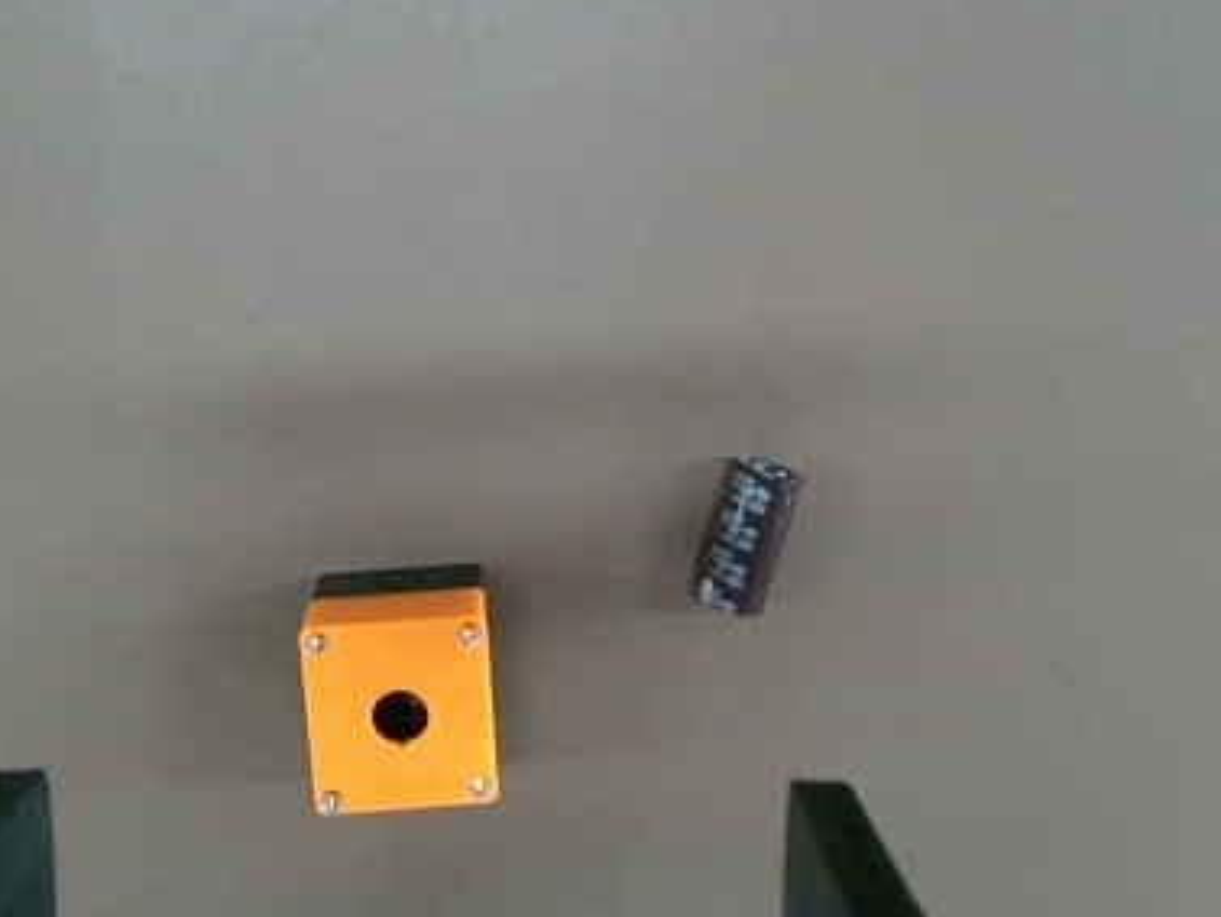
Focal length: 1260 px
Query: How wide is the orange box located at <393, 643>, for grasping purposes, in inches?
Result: Best guess: 2.8 inches.
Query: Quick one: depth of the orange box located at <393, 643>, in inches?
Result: It's 18.9 inches away.
